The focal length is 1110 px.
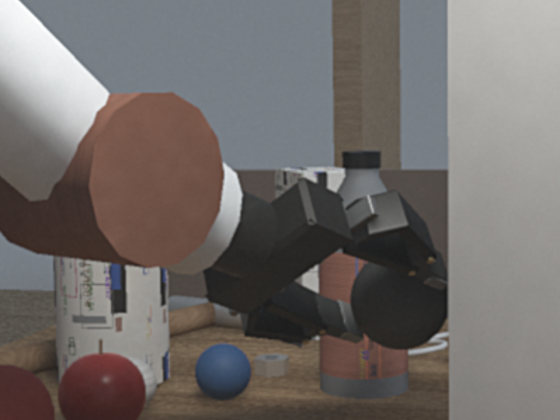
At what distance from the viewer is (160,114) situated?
1.797ft

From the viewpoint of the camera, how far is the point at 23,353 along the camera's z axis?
916 millimetres

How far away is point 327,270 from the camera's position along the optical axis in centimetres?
84.6

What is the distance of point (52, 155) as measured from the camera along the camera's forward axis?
0.524 m

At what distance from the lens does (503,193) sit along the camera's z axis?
48.7 centimetres

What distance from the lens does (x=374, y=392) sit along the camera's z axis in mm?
840

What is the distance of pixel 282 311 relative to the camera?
700 mm

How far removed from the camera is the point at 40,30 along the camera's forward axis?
0.515 metres

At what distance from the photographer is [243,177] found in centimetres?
133.6
